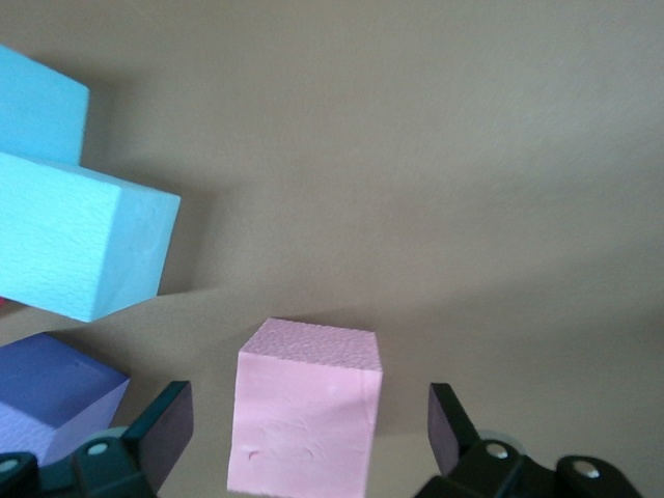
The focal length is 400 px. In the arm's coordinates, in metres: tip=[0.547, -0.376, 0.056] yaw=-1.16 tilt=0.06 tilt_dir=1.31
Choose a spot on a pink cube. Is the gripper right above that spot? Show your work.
Pink cube: pixel (303, 411)
Going straight down, the gripper lands at: (311, 400)
Offset right in the image ≈ -0.003 m
Offset up in the image ≈ -0.004 m
Image right, in the arm's axes = (cos(yaw), sin(yaw)) = (cos(-1.16), sin(-1.16)) = (0.399, -0.917)
Image up, in the arm's axes = (-sin(yaw), cos(yaw)) = (0.917, 0.399)
Move = offset right × image right + offset up × image up = -0.003 × (0.399, -0.917) + (-0.004) × (0.917, 0.399) = (-0.005, 0.001) m
Goal = tip + move = (0.547, -0.376) + (-0.005, 0.001) = (0.542, -0.375) m
Distance to move = √((-0.005)² + 0.001²) = 0.005 m
Lined up (within 0.02 m)? 0.005 < 0.02, so yes
